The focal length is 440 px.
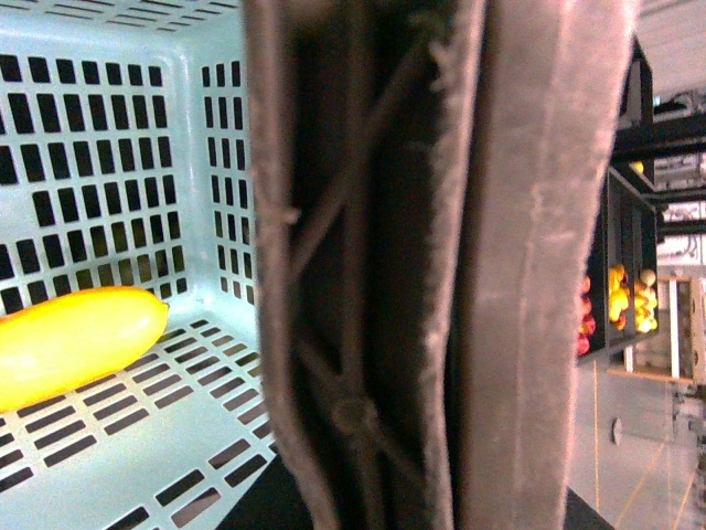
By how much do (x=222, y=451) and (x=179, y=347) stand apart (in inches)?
3.98

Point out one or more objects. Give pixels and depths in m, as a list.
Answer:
- yellow mango (77, 343): 0.242 m

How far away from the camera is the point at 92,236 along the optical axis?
0.285m

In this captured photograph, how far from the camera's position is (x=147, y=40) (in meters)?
0.276

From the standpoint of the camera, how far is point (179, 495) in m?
0.216

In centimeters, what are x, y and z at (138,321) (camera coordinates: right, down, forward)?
(-12.8, 3.0, 26.2)

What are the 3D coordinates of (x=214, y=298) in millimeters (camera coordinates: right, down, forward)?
(-110, 22, 353)

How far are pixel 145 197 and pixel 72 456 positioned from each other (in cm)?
16.7

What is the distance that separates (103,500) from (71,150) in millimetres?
198

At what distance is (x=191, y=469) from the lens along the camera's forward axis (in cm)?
22.9

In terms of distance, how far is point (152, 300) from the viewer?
0.272m

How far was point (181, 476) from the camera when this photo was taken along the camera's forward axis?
0.225m

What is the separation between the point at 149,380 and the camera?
28.3 cm

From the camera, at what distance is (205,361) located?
0.995 feet

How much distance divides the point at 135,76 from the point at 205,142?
58 mm
